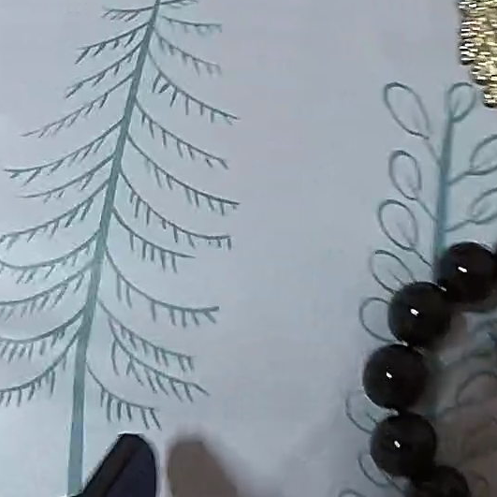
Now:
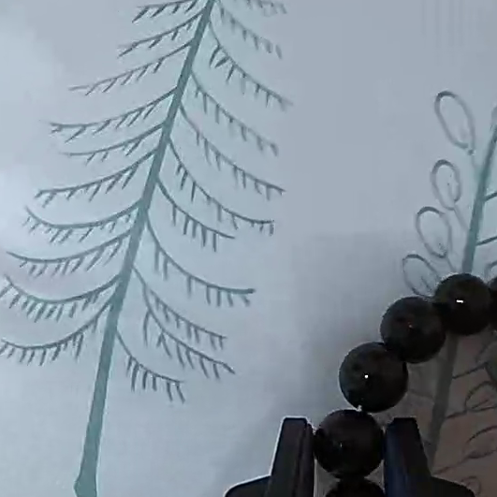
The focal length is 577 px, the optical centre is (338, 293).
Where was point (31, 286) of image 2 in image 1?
[2, 329]
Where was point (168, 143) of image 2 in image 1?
[119, 173]
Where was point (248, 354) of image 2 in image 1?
[219, 372]
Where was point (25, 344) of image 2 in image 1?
[2, 387]
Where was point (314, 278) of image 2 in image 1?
[278, 287]
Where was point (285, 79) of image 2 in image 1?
[228, 94]
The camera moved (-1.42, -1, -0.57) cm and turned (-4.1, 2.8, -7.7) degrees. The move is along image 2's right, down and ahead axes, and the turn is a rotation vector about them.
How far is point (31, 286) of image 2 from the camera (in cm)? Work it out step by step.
Same point in image 1: (2, 329)
Lens distortion: too large to triangulate
Depth: about 12.8 cm
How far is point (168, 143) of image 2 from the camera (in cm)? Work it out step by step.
Same point in image 1: (119, 173)
Lens distortion: too large to triangulate
Depth: about 13.7 cm
